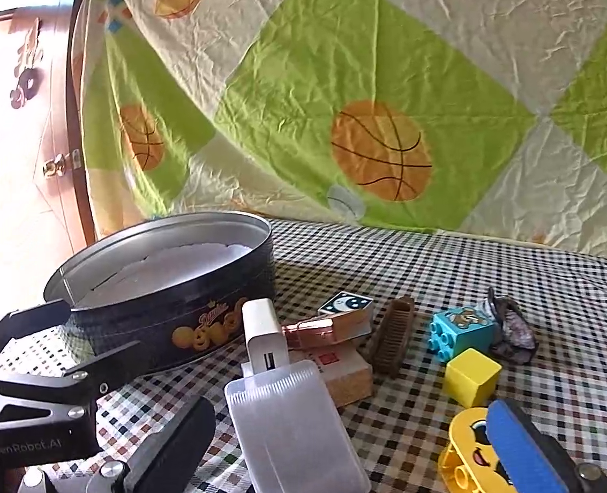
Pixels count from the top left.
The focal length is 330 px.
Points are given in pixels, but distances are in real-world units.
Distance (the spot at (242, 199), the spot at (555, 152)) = 21.3 inches.
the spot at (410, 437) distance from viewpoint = 6.3 inches.
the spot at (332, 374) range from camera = 7.4 inches.
